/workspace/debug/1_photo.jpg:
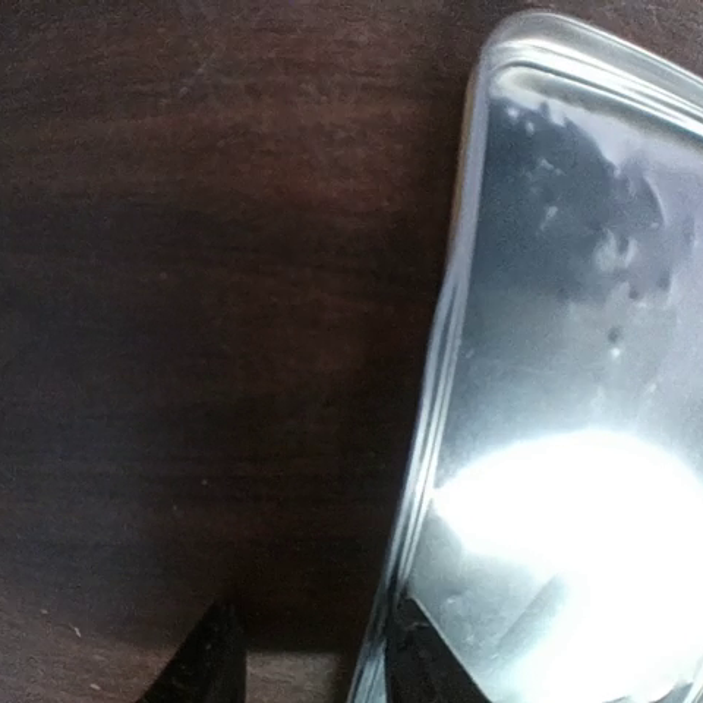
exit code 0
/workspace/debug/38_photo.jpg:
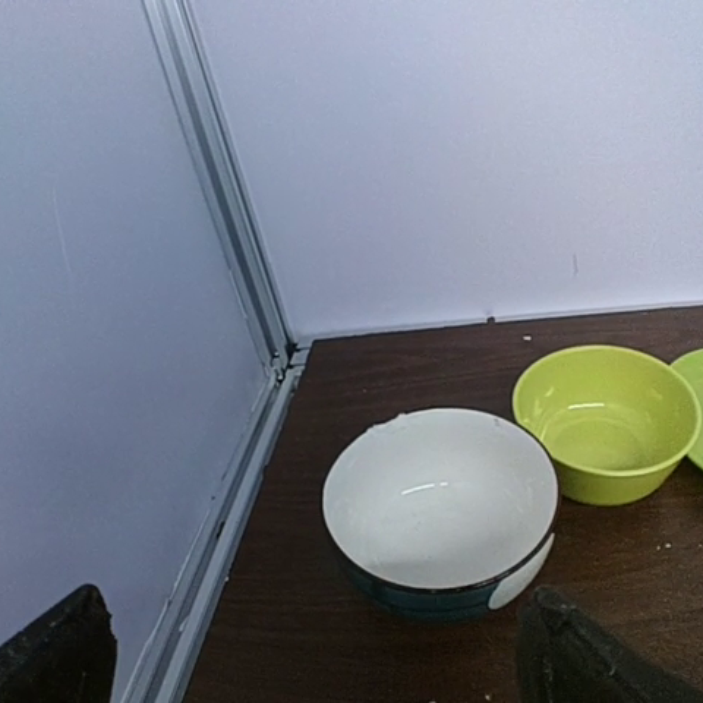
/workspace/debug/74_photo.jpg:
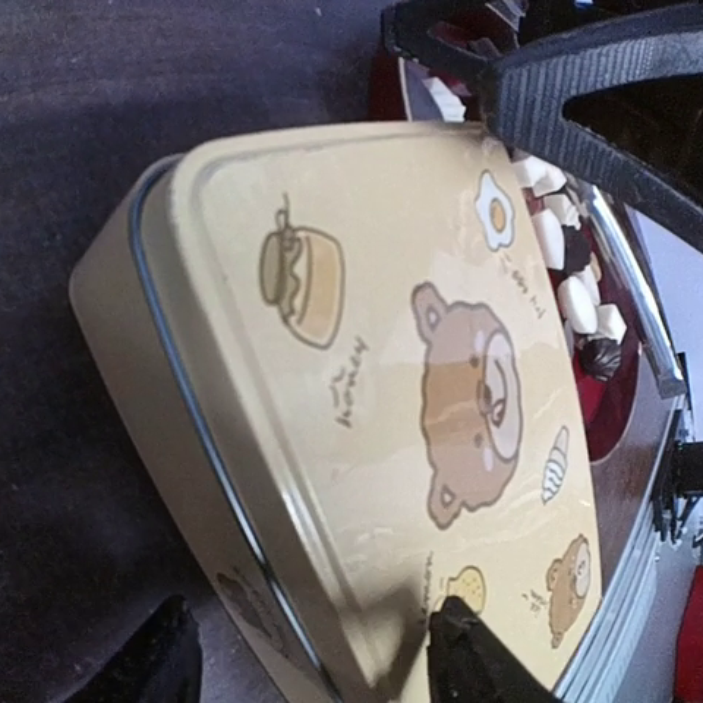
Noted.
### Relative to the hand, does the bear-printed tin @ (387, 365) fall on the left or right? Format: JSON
{"result": "right"}

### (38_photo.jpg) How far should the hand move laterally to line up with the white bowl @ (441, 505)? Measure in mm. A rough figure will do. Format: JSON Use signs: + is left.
{"left_mm": -70}

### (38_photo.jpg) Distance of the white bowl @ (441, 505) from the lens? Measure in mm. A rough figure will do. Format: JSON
{"result_mm": 257}

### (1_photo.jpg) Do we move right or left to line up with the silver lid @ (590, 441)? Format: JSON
{"result": "right"}

